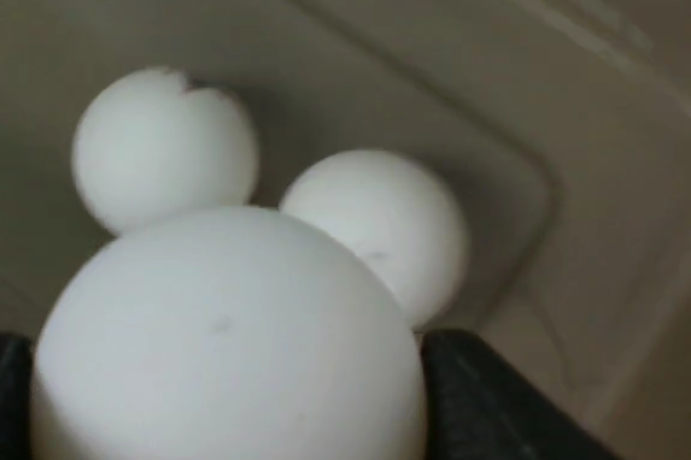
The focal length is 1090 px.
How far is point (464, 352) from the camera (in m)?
0.107
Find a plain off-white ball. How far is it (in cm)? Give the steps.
Pixel: (165, 149)
Edges: (72, 166), (251, 123)
Span in the image = √((251 - 72)² + (166 - 123)²) = 184 px
Real span ≈ 3.9 cm
Depth = focal length × real span / span in the image = 1090 × 3.9 / 184 = 23.1 cm
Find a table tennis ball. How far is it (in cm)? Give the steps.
Pixel: (229, 384)
Edges: (35, 376), (422, 376)
Span in the image = 422 - 35 = 387 px
Real span ≈ 3.6 cm
Depth = focal length × real span / span in the image = 1090 × 3.6 / 387 = 10.1 cm
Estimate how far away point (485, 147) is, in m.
0.251
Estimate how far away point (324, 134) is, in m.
0.253
